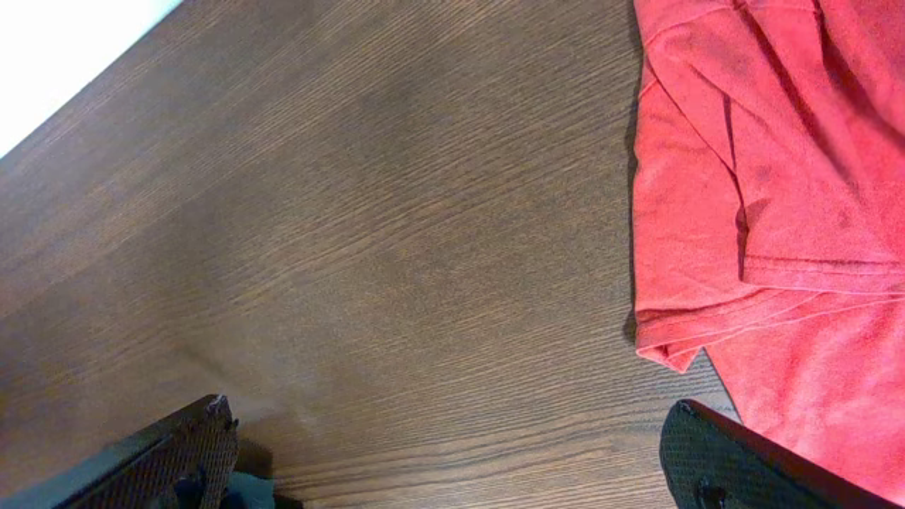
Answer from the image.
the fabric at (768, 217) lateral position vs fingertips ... right: 0.16 meters
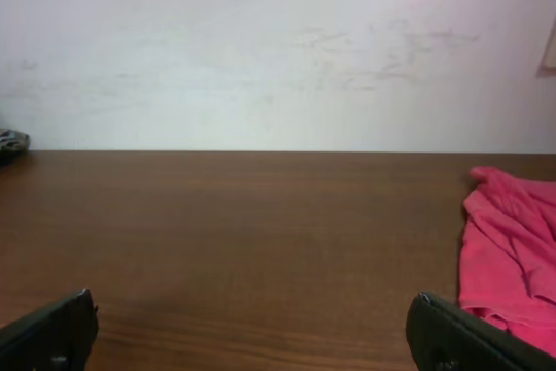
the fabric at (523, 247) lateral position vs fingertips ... right: 0.28 meters
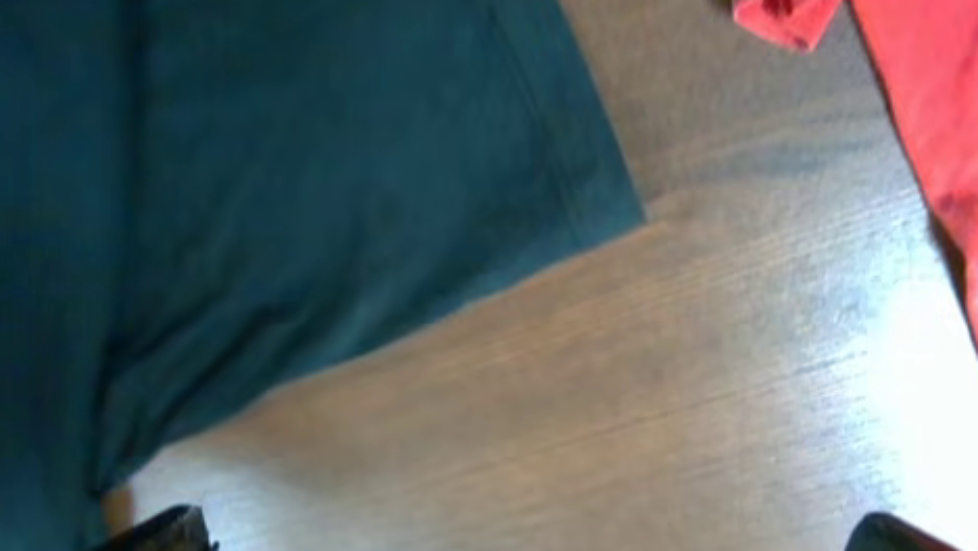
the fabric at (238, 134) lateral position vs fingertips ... left: 0.11 meters
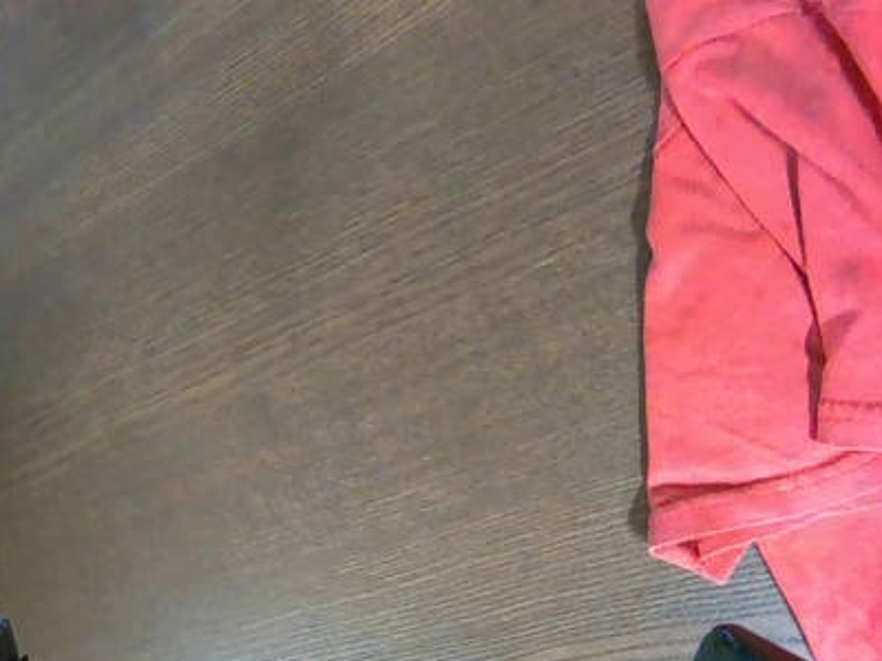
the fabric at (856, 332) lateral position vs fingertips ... right: 0.16 meters
